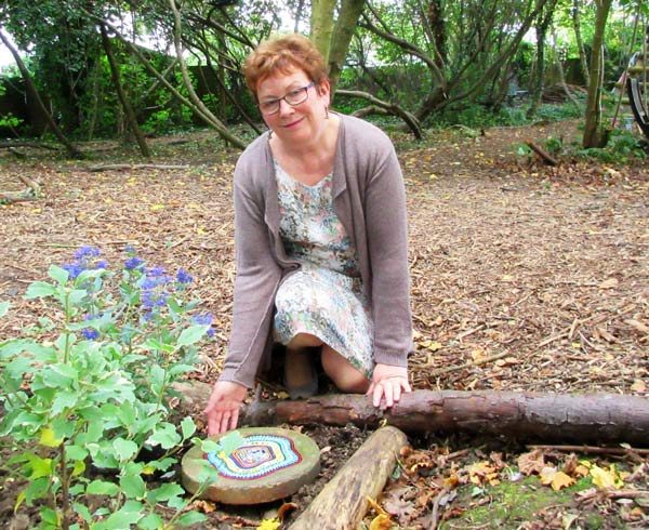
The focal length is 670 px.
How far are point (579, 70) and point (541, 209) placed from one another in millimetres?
14815

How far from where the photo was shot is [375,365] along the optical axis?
94.0 inches

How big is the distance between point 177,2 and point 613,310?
7.10m

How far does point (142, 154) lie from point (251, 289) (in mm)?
7031

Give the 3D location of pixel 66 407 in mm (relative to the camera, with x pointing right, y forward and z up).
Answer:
(-444, 1160, -245)

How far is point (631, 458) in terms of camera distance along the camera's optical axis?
1916 millimetres

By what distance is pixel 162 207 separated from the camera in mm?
5484

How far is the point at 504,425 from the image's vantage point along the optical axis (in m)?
2.06

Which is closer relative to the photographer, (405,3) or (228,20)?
(228,20)

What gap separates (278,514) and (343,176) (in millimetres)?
1091

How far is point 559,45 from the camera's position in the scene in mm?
18453

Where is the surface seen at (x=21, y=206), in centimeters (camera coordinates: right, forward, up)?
(-250, 556, 49)

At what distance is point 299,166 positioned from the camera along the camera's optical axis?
241 centimetres

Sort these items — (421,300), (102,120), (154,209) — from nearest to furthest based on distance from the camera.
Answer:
(421,300) < (154,209) < (102,120)

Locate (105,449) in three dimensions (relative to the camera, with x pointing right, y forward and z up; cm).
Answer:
(-39, 120, -33)

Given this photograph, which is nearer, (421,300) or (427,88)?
(421,300)

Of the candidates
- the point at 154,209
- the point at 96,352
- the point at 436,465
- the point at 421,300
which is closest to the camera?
the point at 96,352

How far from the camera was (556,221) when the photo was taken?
188 inches

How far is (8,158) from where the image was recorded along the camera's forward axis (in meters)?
8.80

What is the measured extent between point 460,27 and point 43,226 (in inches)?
391

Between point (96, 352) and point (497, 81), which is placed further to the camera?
point (497, 81)

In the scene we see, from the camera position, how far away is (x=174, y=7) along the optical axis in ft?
23.3

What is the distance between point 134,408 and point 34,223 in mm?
4088
